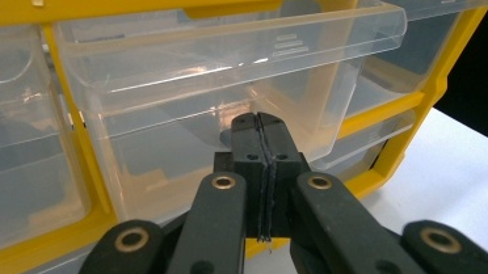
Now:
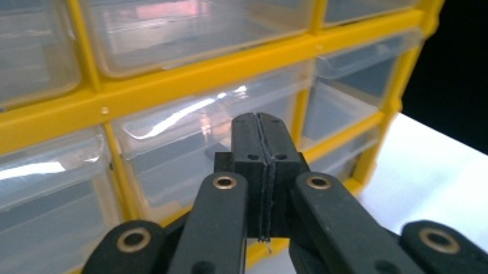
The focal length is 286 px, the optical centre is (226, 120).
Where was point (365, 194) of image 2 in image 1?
[385, 190]
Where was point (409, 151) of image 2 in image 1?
[438, 147]
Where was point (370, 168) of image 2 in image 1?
[396, 159]
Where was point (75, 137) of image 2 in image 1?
out of view
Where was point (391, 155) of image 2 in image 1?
[417, 150]
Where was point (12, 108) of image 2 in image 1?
out of view
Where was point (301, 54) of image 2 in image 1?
out of view
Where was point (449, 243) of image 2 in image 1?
on the gripper
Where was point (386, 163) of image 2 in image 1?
[410, 157]
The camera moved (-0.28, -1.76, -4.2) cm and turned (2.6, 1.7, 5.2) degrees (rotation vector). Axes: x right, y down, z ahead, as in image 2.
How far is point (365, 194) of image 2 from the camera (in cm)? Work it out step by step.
Same point in image 1: (385, 190)
Lens distortion: small
Corrected for the turn = (385, 190) rotated by (-2.6, -1.7, -5.2) degrees = (382, 188)
Parallax in x = 382 − 365 = 17 px
Pixels from centre = 382 − 226 = 156 px
Depth = (focal length × move right − pixels from centre × move ahead) / parallax = (286 × (-0.28) − 156 × (-4.2)) / 17 = (-80.08 − (-655.2)) / 17 = 575.12 / 17 = 33.8 cm
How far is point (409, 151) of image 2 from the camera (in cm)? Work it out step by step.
Same point in image 1: (438, 147)
Lens distortion: small
Corrected for the turn = (438, 147) rotated by (-2.6, -1.7, -5.2) degrees = (428, 141)
Parallax in x = 428 − 409 = 19 px
Pixels from centre = 428 − 226 = 202 px
Depth = (focal length × move right − pixels from centre × move ahead) / parallax = (286 × (-0.28) − 202 × (-4.2)) / 19 = (-80.08 − (-848.4)) / 19 = 768.32 / 19 = 40.4 cm
